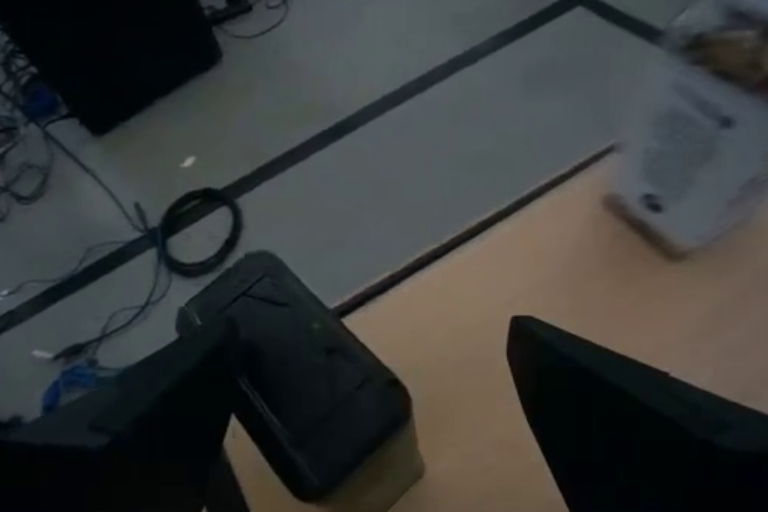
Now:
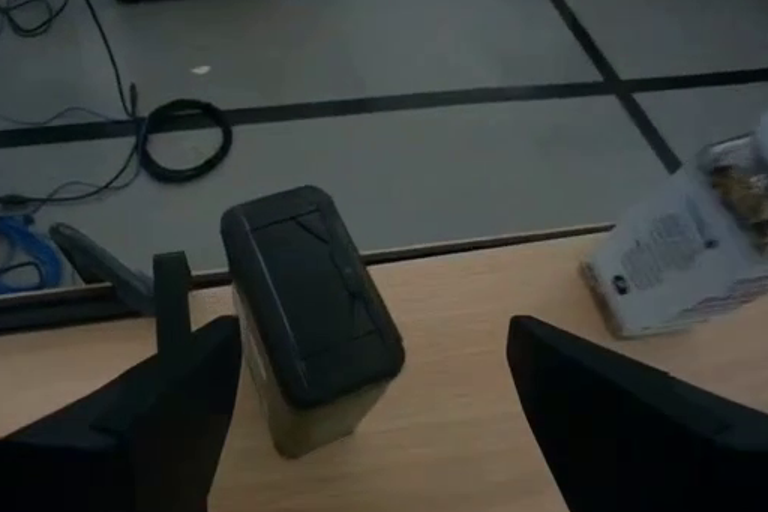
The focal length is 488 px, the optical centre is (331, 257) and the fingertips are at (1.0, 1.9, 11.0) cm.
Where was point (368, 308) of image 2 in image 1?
[350, 358]
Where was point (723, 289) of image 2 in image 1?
[763, 162]
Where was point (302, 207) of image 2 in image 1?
[249, 280]
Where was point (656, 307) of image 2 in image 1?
[700, 211]
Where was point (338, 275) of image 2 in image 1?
[308, 336]
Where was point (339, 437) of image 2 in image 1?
[408, 487]
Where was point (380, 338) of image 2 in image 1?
[372, 388]
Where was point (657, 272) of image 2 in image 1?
[683, 175]
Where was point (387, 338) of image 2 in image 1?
[380, 384]
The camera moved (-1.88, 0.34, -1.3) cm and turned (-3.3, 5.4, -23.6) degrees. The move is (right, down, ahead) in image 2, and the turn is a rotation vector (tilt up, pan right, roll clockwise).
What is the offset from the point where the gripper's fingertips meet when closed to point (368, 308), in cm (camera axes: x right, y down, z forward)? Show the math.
In image 1: (350, 358)
Lens distortion: small
With the camera's turn undone = (350, 358) rotated by (3.3, -5.4, 23.6) degrees = (269, 320)
Disparity in x = 269 - 368 = -99 px
Pixels from centre = 269 - 331 = -62 px
Depth = (focal length * move right - pixels from centre * move ahead) / disparity = (488 * (-1.88) - (-62) * (-1.3)) / (-99) = (-917.44 - 80.6) / (-99) = -998.04 / (-99) = 10.1 cm
Right of the camera = (x - centre x) * depth / focal length = (368 - 331) * 10.1 / 488 = 0.8 cm
Down from the camera = (y - centre y) * depth / focal length = (308 - 257) * 10.1 / 488 = 1.1 cm
From the fingertips = (right, down, depth) - fingertips = (0.8, 1.1, 10.1) - (1.0, 1.9, 11.0) = (-0.2, -0.8, -0.9) cm
Would closing now pinch that exact spot? maybe
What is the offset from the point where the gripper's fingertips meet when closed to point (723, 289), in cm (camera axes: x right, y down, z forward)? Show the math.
In image 1: (763, 162)
Lens distortion: small
With the camera's turn undone = (763, 162) rotated by (3.3, -5.4, 23.6) degrees = (696, 301)
Disparity in x = 696 - 723 = -27 px
Pixels from centre = 696 - 331 = 365 px
Depth = (focal length * move right - pixels from centre * move ahead) / disparity = (488 * (-1.88) - 365 * (-1.3)) / (-27) = (-917.44 - (-474.5)) / (-27) = -442.94 / (-27) = 16.4 cm
Right of the camera ~ 13.4 cm
Down from the camera ~ 1.1 cm
From the fingertips = (right, down, depth) - fingertips = (13.4, 1.1, 16.4) - (1.0, 1.9, 11.0) = (12.4, -0.8, 5.4) cm
Would closing now pinch that exact spot? no
